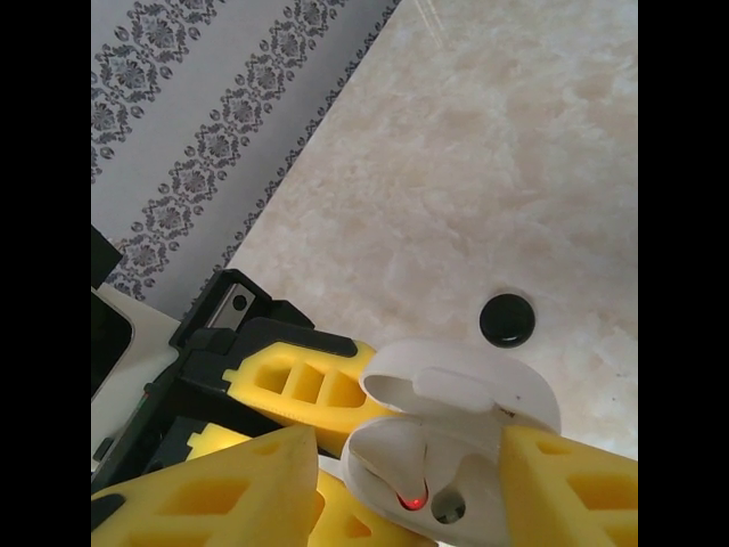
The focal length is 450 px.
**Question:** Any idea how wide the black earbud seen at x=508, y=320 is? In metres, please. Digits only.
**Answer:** 0.048

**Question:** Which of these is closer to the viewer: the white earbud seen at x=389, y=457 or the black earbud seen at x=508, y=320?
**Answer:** white earbud

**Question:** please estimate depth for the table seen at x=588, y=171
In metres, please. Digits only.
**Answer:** 0.434

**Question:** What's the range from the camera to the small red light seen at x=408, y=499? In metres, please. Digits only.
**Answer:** 0.096

